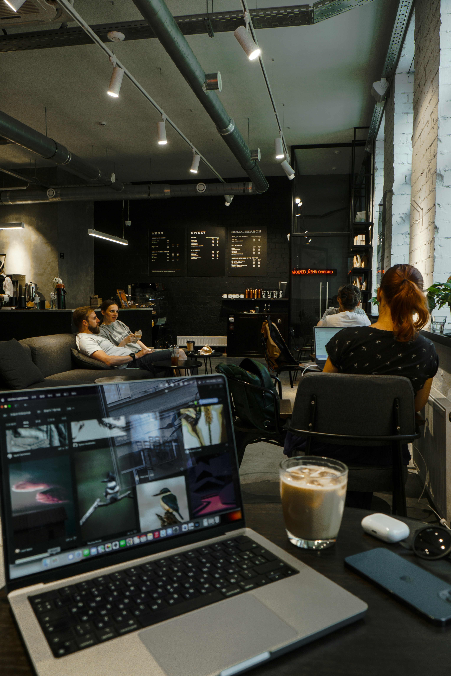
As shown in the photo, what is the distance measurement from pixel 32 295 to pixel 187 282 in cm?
372

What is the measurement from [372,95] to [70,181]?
612 cm

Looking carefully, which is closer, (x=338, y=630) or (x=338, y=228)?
(x=338, y=630)

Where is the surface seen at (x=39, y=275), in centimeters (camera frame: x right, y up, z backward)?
(-365, 123, -890)

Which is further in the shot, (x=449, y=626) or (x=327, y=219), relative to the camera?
(x=327, y=219)

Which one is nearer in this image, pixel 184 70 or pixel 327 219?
pixel 184 70

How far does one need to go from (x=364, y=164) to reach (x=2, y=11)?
6032 mm

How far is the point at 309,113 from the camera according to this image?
6.82m

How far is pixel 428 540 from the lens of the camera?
27.1 inches

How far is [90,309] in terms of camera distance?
4.62m

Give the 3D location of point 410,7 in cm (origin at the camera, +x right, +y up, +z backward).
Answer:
(167, 299, -409)

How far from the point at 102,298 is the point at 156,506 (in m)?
10.8

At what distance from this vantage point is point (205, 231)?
33.9 ft

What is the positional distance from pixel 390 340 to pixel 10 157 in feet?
30.0

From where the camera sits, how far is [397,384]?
1.60 m

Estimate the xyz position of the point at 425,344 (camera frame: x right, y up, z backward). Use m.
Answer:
(0.83, -0.03, -1.88)

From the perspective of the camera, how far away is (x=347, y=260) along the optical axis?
8.48 metres

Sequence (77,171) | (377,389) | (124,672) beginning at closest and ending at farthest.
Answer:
(124,672), (377,389), (77,171)

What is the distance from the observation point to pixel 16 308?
7090 millimetres

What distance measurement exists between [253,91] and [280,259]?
4436 mm

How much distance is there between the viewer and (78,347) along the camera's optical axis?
15.2 feet

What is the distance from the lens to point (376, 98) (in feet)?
18.7

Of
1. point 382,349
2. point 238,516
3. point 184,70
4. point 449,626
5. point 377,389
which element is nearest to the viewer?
point 449,626
